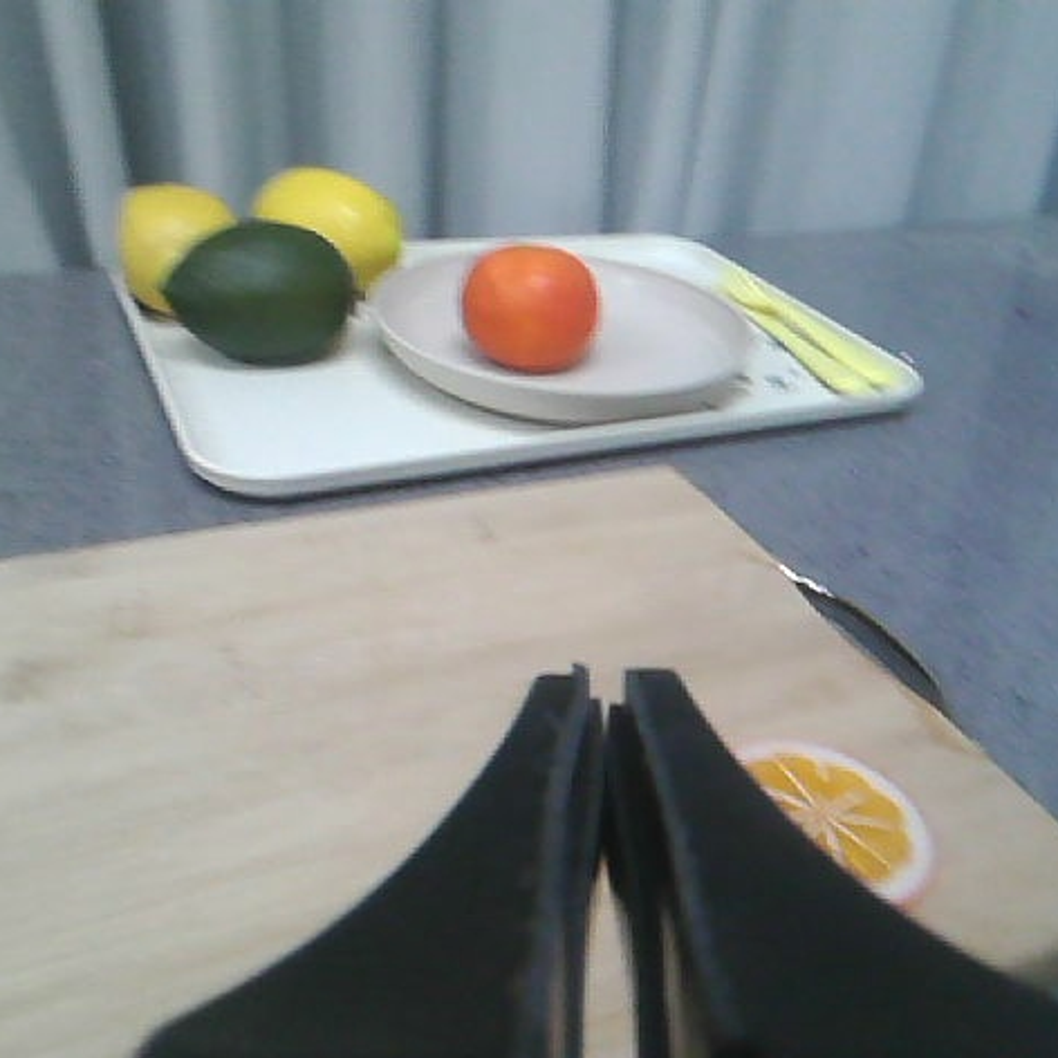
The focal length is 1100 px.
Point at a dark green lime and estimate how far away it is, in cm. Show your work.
Position in the image: (261, 290)
Edge pixels: (228, 355), (292, 227)
Span in the image = √((292 - 228)² + (355 - 227)²) = 143 px
Physical span ≈ 6.8 cm
Depth = focal length · physical span / span in the image = 1100 · 6.8 / 143 = 52.3 cm
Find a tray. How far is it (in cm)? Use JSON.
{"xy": [350, 420], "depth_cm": 50.0}
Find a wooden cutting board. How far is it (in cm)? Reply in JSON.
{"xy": [166, 749], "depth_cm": 29.5}
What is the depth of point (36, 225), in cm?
60.6
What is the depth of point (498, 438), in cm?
50.1
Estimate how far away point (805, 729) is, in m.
0.328
